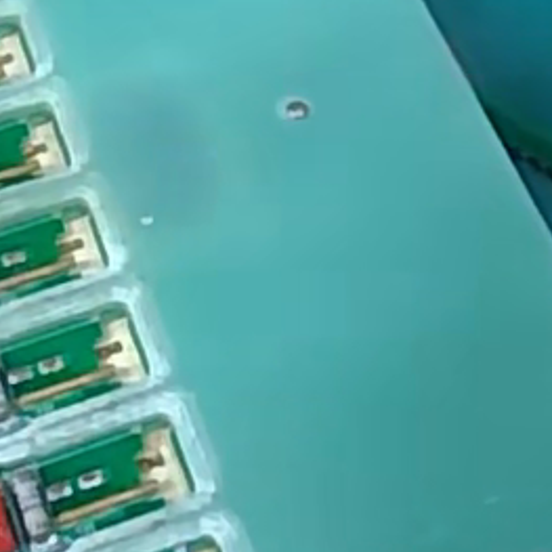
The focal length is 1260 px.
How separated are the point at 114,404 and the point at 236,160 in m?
0.040

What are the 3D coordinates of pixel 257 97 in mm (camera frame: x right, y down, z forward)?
(-3, -26, 183)

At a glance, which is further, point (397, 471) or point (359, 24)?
point (359, 24)

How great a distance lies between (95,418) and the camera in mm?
161

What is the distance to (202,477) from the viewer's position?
159 mm

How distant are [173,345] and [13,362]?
0.022 m

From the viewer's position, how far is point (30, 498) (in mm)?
157

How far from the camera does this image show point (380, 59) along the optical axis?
0.186 m

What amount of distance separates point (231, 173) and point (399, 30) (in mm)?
35

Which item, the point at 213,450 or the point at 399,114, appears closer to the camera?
the point at 213,450

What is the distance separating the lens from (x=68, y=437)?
6.30 inches

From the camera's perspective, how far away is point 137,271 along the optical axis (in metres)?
0.169

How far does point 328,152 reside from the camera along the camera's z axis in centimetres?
17.8

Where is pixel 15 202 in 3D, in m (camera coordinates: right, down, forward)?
(-0.036, -0.010, 0.173)

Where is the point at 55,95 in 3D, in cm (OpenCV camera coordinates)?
(-3.2, -2.6, 18.0)

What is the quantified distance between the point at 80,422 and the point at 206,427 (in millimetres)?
16

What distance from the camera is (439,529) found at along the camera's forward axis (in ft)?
0.518

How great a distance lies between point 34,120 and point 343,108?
0.045 meters

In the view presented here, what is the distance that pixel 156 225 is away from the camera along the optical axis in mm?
171
